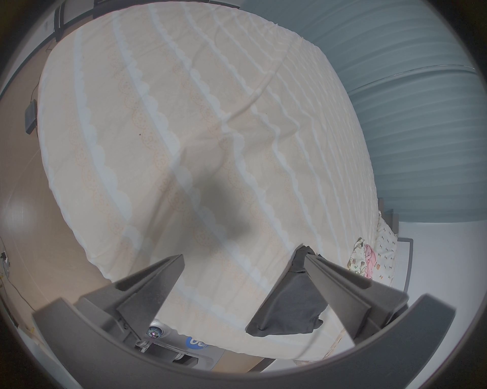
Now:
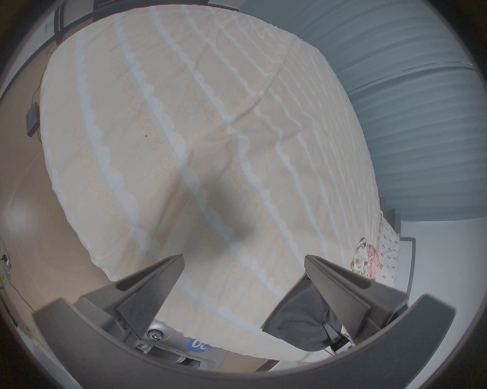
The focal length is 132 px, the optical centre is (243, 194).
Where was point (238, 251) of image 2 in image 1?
[231, 250]
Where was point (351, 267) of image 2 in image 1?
[348, 267]
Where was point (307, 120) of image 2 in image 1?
[305, 119]
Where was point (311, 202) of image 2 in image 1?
[307, 202]
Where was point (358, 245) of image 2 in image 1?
[355, 245]
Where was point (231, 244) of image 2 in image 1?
[225, 243]
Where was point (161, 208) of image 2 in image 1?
[155, 206]
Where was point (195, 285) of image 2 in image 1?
[188, 283]
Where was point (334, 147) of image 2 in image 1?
[333, 146]
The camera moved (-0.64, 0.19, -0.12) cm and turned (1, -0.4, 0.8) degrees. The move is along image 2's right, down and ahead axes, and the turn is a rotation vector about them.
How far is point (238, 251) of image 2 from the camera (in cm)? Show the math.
Match in image 1: (231, 250)
Lens distortion: small
With the camera's turn undone = (231, 250) rotated by (-1, 0.4, -0.8) degrees = (233, 253)
Disparity in x = 233 - 238 = -5 px, too small to triangulate
Depth ≈ 16.3 cm
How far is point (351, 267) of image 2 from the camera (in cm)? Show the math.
Match in image 1: (348, 267)
Lens distortion: too large to triangulate
Depth ≈ 39.9 cm
